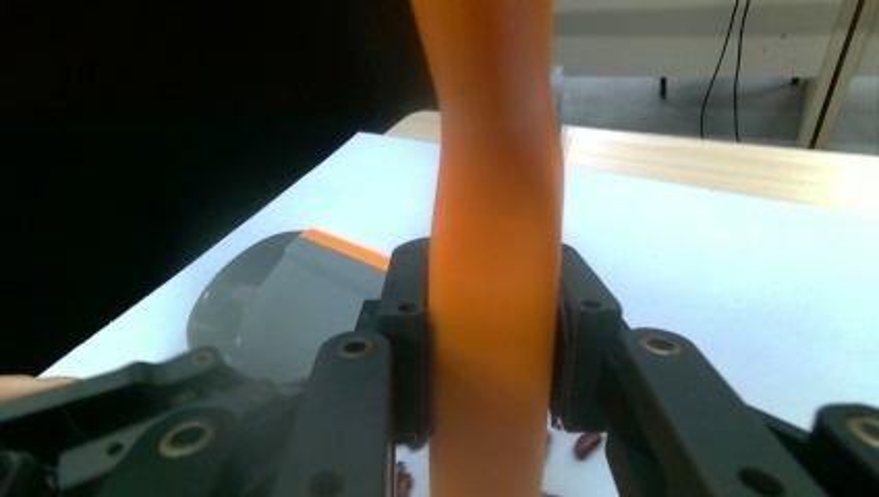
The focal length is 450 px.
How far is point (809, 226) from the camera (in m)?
0.289
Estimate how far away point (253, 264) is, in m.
0.389
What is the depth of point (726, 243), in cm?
29.6
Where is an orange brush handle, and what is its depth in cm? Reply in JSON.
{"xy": [486, 36], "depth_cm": 6.5}
